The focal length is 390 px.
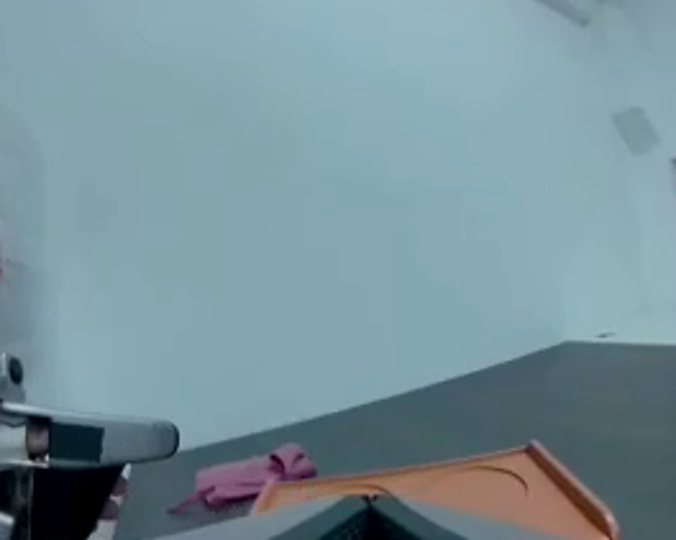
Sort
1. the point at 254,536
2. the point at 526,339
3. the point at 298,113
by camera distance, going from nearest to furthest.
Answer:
the point at 254,536, the point at 298,113, the point at 526,339

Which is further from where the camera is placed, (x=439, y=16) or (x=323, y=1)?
(x=439, y=16)

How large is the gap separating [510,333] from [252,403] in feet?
2.196

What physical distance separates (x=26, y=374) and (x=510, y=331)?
1.058 metres

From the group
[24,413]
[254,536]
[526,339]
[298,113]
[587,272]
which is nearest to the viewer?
[254,536]

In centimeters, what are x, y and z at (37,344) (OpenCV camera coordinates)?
(-51.2, 11.2, 56.8)

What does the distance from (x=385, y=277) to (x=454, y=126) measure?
45.4cm

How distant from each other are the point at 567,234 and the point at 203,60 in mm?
1077

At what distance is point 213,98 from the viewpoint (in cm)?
72.8

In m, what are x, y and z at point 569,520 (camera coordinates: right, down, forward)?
(0.141, 0.152, 0.182)

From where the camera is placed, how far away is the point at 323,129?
2.661 ft

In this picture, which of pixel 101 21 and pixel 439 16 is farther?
pixel 439 16

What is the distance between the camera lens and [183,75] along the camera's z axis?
70.9 cm

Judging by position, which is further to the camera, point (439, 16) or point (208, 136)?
point (439, 16)

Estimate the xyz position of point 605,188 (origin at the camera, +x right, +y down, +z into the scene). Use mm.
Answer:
(953, -319, 1208)

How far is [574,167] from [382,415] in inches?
41.31

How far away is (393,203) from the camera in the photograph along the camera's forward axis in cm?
85.5

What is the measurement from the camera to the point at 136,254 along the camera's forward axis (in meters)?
0.649

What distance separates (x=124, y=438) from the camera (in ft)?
0.617

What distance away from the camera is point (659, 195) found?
1.243 meters

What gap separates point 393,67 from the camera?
0.905 metres

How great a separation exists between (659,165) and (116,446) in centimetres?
183.2

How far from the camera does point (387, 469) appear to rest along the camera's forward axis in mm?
450
